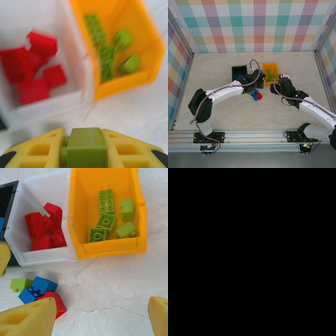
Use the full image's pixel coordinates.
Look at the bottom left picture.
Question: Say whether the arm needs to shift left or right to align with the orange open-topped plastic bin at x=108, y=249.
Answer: right

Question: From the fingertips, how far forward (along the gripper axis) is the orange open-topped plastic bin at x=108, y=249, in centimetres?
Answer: 14 cm.

